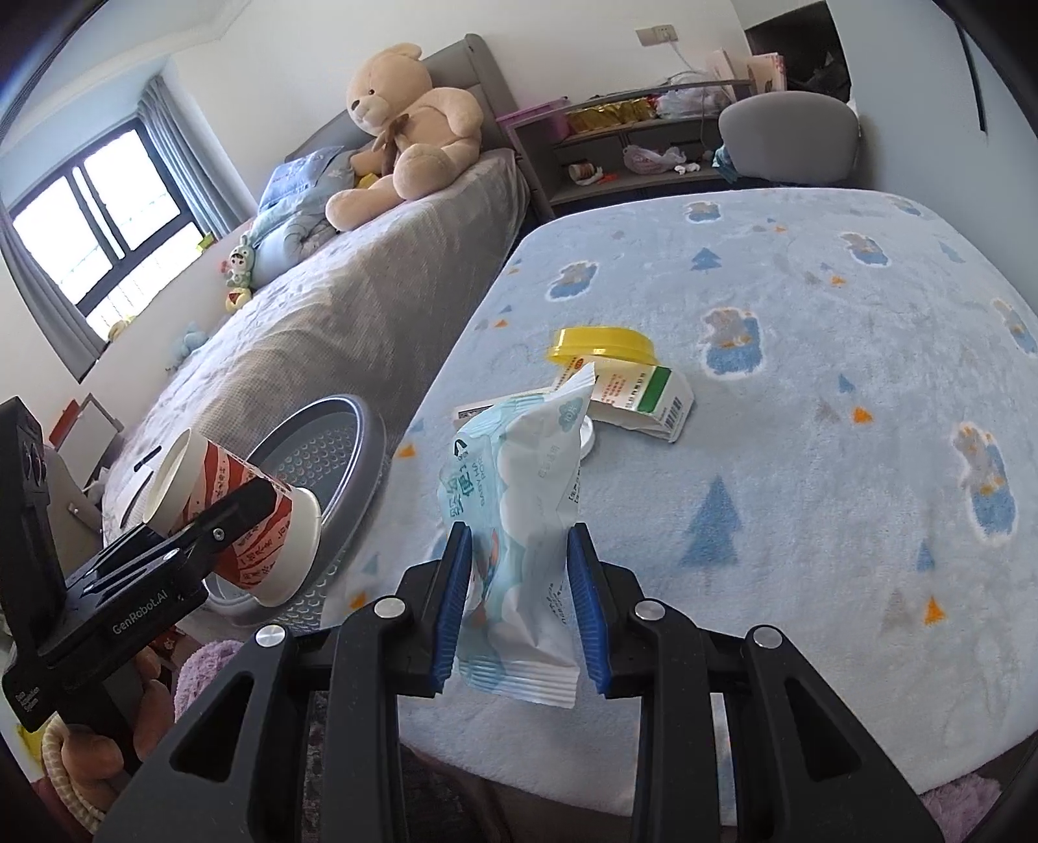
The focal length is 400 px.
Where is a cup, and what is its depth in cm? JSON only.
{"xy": [263, 554], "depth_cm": 15.0}
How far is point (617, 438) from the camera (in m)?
0.253
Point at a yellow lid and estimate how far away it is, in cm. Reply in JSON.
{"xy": [601, 344], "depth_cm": 23.0}
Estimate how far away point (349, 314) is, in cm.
74.6
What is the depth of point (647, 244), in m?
0.421
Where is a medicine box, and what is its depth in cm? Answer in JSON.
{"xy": [639, 393], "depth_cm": 23.3}
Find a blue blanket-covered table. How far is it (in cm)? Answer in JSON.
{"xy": [811, 364], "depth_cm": 22.3}
